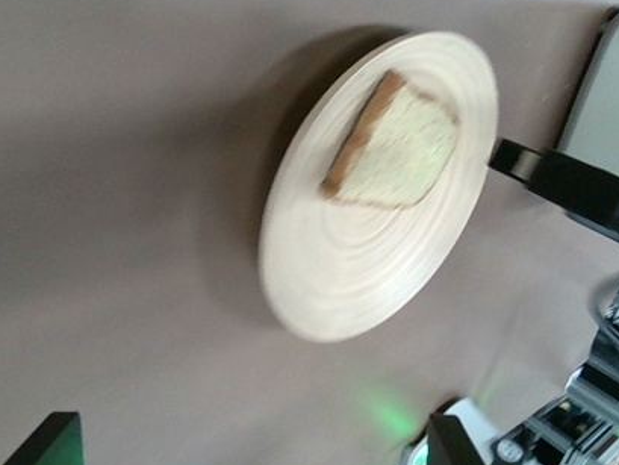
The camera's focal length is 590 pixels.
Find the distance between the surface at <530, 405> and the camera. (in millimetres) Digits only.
1361
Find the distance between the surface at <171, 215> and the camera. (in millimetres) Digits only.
427
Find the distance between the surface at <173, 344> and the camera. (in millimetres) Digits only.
488
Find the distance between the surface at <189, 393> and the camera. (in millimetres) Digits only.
529
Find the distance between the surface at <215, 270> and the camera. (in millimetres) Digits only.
482
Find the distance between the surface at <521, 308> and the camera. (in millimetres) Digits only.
1019
